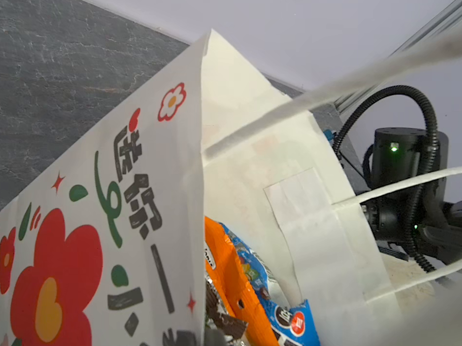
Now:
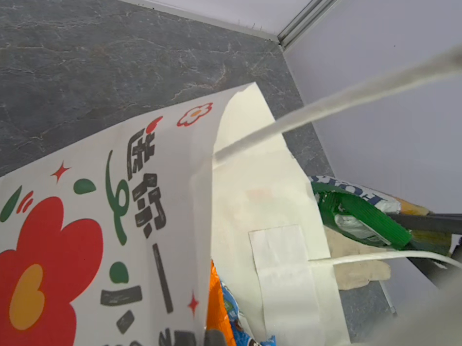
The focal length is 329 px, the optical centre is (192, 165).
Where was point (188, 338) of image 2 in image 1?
on the gripper
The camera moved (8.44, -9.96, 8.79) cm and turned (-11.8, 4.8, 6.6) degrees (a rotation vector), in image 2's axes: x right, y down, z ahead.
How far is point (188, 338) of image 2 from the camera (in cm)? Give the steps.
Match in image 1: it moves with the camera, so can't triangulate
Depth by eye: about 8.7 cm
